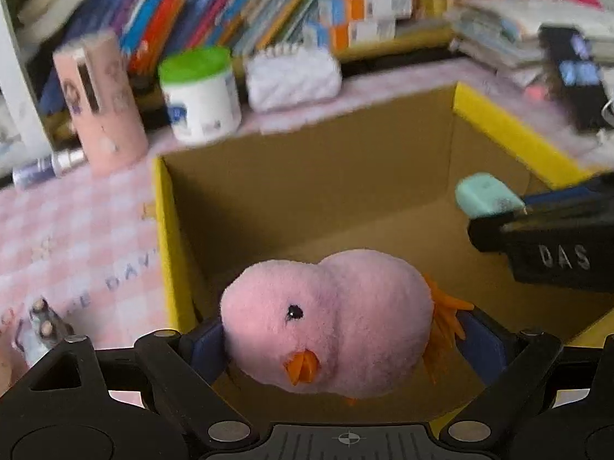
For the phone seen at (567, 48) versus the pink plush chick seen at (347, 325), the deeper object is the phone.
The estimated width of the pink plush chick seen at (347, 325) is 4.8 cm.
